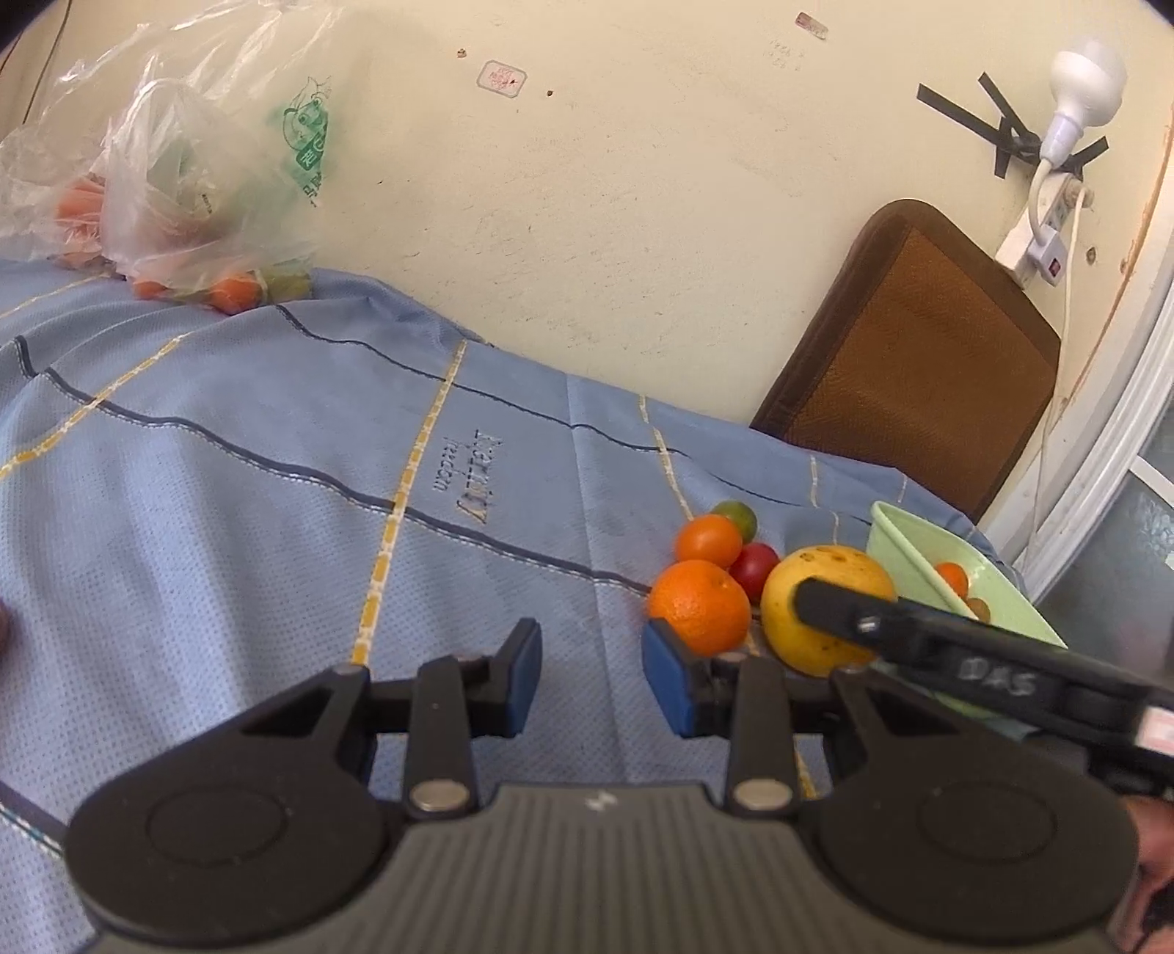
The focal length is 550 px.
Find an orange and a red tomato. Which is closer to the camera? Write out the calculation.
Orange: pixel (698, 597), depth ≈ 19.6 cm
Red tomato: pixel (756, 561), depth ≈ 25.3 cm
Compare the depths: 19.6 < 25.3
Closer: orange
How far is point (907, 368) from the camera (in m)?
0.459
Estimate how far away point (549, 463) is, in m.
0.298
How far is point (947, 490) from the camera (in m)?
0.556
